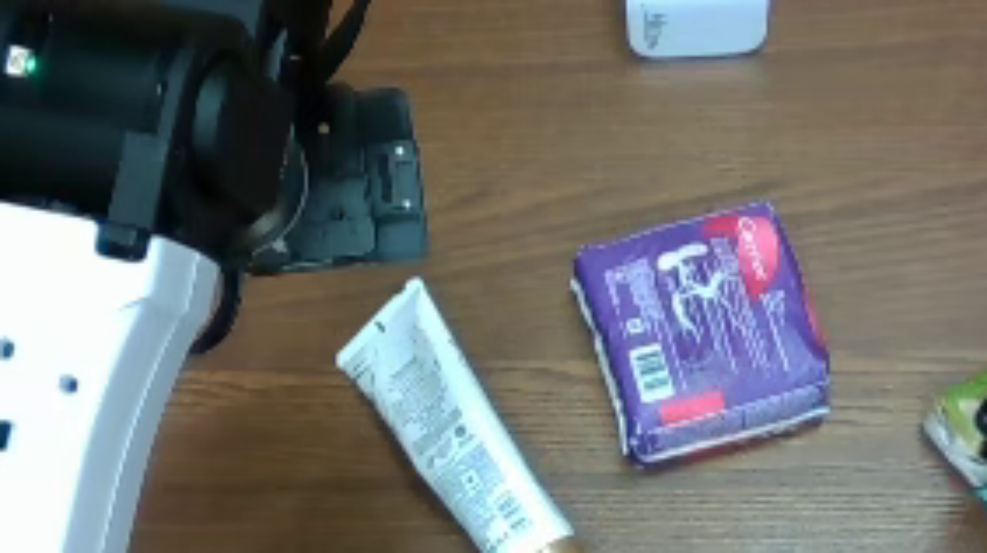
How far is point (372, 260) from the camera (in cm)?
60.0
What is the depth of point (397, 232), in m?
0.62
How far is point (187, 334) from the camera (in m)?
0.44
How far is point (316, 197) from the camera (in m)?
0.59
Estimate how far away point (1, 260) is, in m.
0.40
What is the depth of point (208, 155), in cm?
41.6
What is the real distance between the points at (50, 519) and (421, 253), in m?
0.24
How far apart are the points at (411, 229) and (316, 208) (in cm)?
4.1
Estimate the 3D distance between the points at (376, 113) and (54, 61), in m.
0.22
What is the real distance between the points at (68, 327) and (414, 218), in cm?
23.0
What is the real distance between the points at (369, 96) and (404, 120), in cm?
1.6
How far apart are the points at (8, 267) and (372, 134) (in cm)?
23.5
